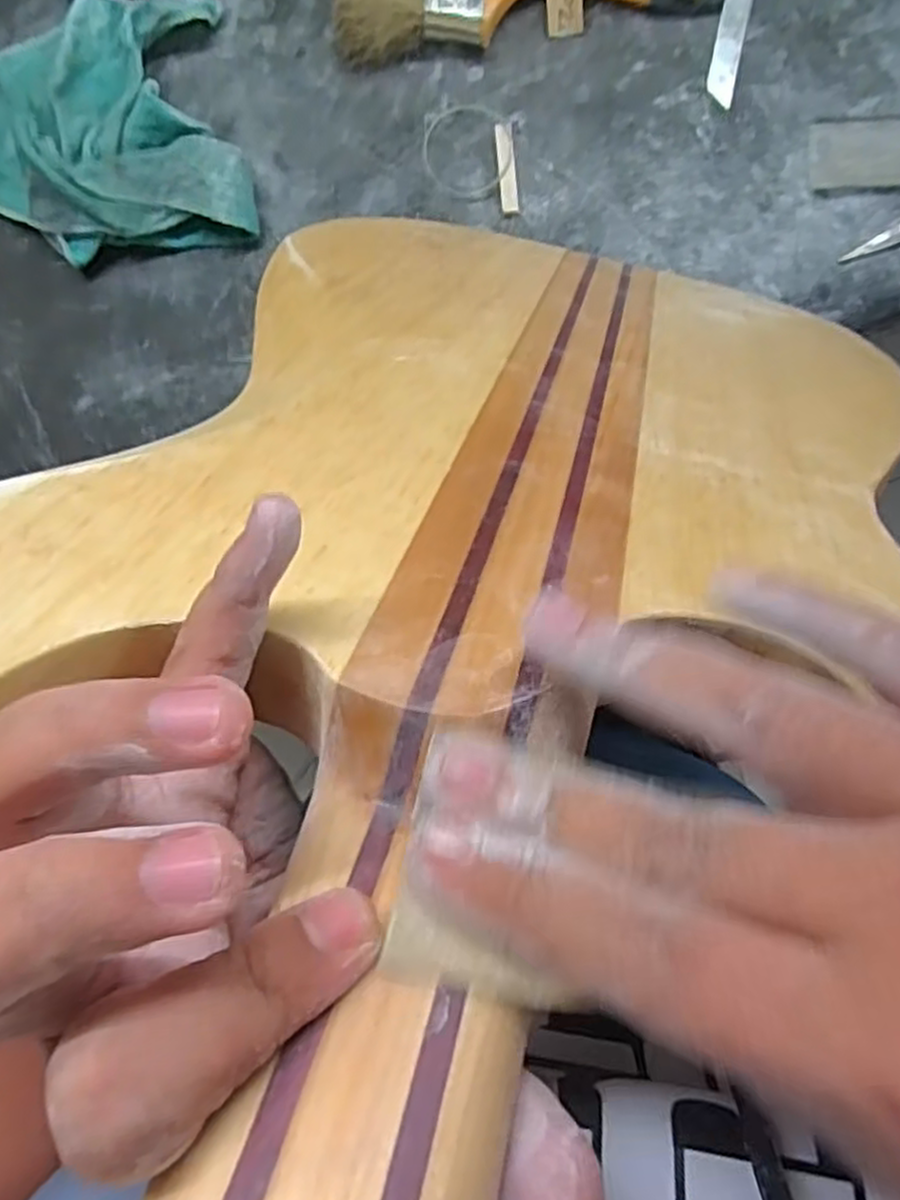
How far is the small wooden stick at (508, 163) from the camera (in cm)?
46.2
